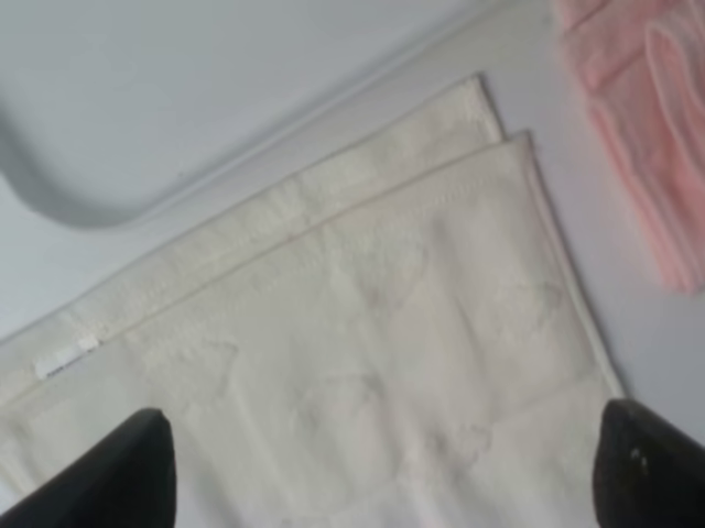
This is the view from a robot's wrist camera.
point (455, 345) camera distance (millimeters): 293
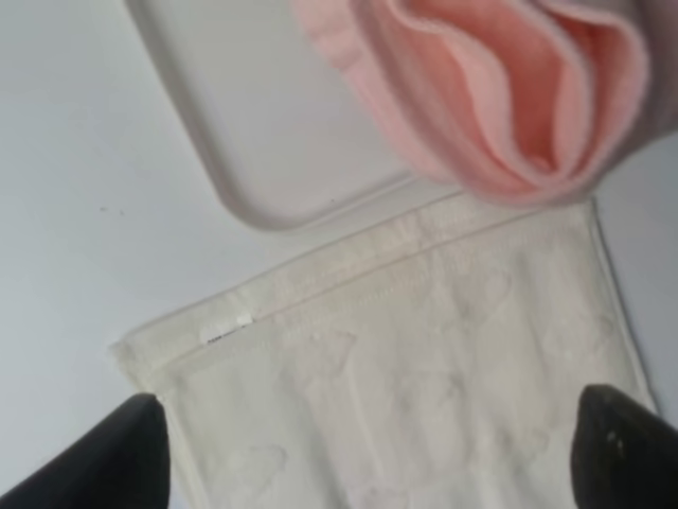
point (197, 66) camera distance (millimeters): 330
